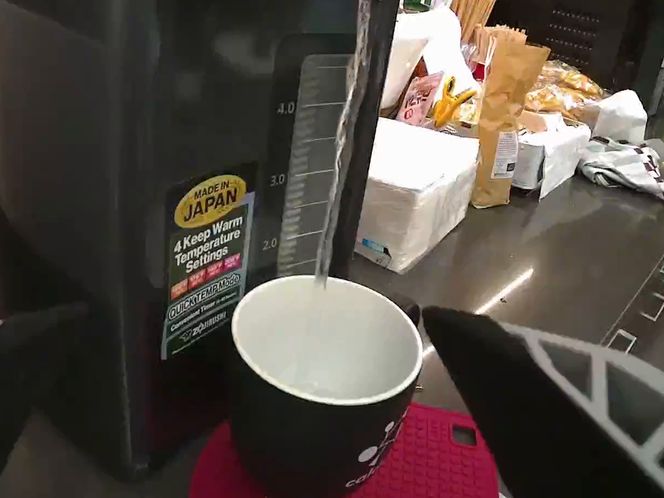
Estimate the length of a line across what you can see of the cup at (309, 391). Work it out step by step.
Real size: about 8.4 cm
Endpoints: (230, 390), (412, 394)
Apparent size = sqrt((412 - 230)^2 + (394 - 390)^2) = 182 px
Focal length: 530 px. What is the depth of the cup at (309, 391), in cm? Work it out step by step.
Distance = focal length * real size / apparent size = 530 * 8.4 / 182 = 24.5 cm
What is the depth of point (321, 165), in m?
0.301
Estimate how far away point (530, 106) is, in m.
0.757
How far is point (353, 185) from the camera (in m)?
0.330
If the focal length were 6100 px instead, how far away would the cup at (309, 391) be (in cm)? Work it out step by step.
Distance = focal length * real size / apparent size = 6100 * 8.4 / 182 = 281.5 cm
